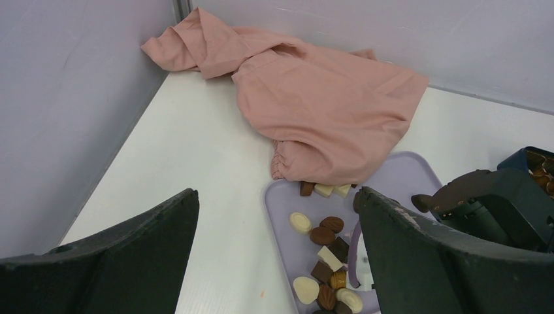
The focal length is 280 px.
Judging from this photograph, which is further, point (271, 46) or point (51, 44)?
point (271, 46)

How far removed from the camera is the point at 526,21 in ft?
1.715

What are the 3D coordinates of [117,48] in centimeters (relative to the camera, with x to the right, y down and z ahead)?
(-26.8, -18.0, 45.8)

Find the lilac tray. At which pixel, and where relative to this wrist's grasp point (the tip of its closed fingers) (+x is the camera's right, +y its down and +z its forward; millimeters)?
[405,173], offset (222, 8, 350)

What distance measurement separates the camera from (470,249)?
0.069m

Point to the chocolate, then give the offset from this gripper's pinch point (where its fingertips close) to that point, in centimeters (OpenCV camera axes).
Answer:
(323,236), offset (6.1, 9.3, 25.3)

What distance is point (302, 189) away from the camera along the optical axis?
441 mm

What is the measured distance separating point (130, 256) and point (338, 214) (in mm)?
387

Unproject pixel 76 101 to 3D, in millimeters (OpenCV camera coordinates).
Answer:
(-293, -82, 400)

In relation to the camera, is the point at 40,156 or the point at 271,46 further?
the point at 271,46

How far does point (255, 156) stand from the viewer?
1.591ft

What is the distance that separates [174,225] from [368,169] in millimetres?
373

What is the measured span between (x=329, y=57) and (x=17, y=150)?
1.742 ft

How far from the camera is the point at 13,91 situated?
0.310 metres

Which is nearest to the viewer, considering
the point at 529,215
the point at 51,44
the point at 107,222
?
the point at 529,215

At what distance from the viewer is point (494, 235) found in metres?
0.201

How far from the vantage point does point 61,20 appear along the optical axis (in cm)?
34.8

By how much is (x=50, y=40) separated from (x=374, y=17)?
0.544 m

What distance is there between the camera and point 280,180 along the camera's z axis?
0.453 metres
